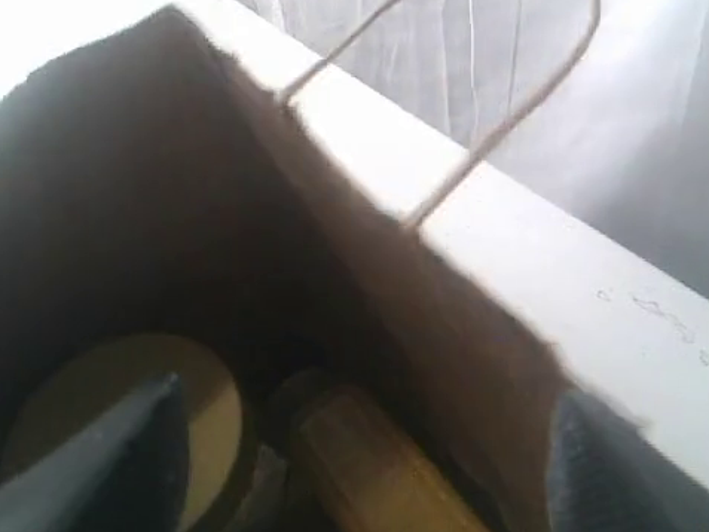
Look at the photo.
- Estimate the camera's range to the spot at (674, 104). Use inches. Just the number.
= 19.4
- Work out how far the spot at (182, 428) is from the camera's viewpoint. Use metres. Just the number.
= 0.113
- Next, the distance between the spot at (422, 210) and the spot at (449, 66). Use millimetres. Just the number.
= 216
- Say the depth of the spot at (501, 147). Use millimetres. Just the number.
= 667
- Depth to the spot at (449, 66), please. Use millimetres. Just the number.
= 688
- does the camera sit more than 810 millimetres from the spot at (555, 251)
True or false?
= False
